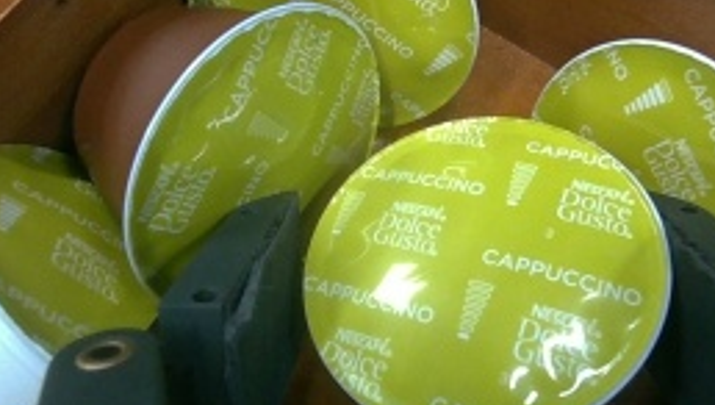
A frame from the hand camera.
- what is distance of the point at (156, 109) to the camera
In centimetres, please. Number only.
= 8.1
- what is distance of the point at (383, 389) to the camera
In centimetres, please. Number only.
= 7.1
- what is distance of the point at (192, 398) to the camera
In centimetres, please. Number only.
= 6.8
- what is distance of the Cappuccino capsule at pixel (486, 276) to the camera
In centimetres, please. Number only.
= 7.2
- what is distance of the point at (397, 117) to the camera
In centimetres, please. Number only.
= 12.0
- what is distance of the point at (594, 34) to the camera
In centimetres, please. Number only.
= 11.8
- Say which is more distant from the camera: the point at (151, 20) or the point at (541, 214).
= point at (151, 20)
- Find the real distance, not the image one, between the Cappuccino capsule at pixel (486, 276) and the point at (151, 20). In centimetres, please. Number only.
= 6.5
